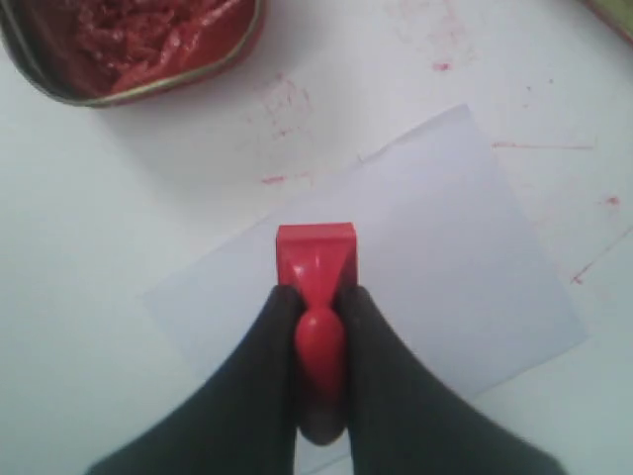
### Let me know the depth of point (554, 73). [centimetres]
17.1

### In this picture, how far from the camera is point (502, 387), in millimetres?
193

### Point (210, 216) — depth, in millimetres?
184

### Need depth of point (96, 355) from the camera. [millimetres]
196

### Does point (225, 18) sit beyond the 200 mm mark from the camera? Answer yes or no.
No

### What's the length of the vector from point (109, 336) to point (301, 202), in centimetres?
9.3

